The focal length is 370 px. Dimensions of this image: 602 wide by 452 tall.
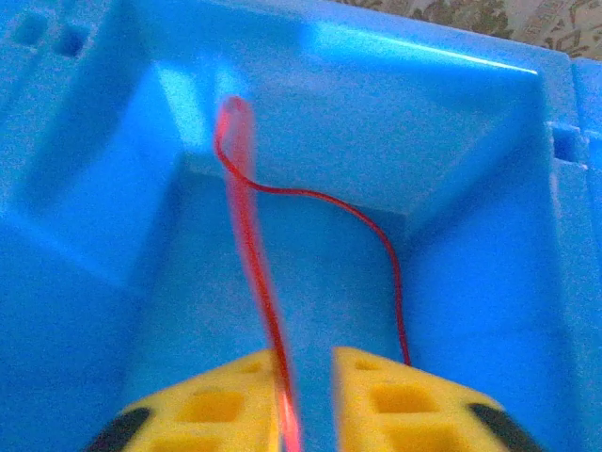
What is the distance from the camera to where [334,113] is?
14.2 centimetres

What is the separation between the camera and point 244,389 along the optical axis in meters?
0.070

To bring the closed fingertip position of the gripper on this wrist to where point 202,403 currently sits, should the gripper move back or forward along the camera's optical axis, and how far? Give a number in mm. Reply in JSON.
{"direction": "back", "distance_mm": 24}

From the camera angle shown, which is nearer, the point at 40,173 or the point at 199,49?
the point at 40,173

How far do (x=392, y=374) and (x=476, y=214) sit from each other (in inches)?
3.33

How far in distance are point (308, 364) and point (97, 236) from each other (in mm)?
110

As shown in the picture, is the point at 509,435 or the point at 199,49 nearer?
the point at 509,435

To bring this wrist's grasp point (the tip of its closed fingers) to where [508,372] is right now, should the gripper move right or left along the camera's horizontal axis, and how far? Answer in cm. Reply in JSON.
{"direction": "right", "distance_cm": 5.6}

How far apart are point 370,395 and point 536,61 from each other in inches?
4.34

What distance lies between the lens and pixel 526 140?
0.374 ft

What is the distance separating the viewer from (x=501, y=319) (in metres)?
0.110

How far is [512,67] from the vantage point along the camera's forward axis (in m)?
0.111

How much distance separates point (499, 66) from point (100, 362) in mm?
173

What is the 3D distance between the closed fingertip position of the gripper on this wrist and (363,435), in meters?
0.038

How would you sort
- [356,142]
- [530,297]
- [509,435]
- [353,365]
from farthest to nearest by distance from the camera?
[356,142], [530,297], [353,365], [509,435]

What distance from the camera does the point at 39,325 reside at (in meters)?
0.101

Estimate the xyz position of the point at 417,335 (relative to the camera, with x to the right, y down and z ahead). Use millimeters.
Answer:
(52, 51, 168)

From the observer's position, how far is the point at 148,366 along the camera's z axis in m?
0.167

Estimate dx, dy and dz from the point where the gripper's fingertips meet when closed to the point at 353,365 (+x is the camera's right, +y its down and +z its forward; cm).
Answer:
(0.9, -0.5, -1.4)

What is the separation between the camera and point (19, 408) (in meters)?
0.100

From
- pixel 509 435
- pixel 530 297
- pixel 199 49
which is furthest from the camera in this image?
pixel 199 49

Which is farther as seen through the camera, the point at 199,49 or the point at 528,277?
the point at 199,49

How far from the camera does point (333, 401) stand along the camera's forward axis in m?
0.172

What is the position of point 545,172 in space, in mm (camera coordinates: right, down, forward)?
(68, -15, 103)

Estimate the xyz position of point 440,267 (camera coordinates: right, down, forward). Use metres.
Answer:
(0.059, 0.018, 0.158)

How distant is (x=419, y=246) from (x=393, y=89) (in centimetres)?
8.5

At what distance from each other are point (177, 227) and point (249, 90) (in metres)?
0.086
